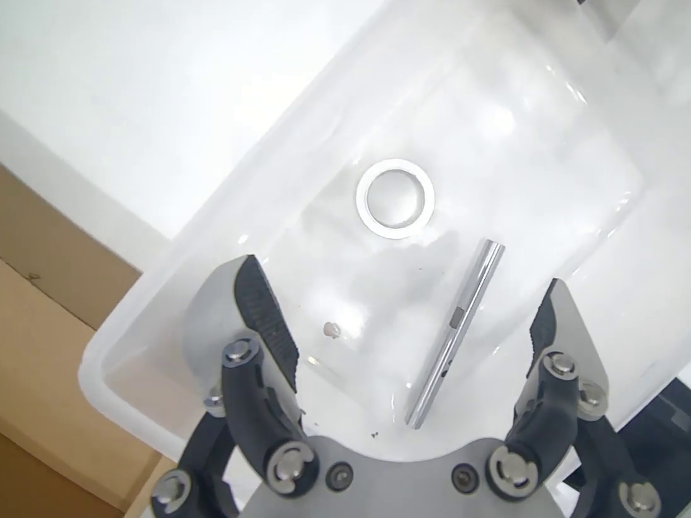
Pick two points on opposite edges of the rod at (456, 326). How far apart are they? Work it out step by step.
Real span ≈ 15.7 cm
Edge pixels: (411, 427), (495, 241)
Span in the image = √((495 − 411)² + (427 − 241)²) = 204 px
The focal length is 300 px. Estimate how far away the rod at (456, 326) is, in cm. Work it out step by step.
Distance from the camera = focal length × real span ÷ span in the image = 300 × 15.7 ÷ 204 = 23.1 cm
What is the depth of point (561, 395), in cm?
7.7
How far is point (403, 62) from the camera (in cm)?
18.6
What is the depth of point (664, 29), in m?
0.190
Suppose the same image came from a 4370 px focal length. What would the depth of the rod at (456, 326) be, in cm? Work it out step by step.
Distance from the camera = focal length × real span ÷ span in the image = 4370 × 15.7 ÷ 204 = 336.3 cm
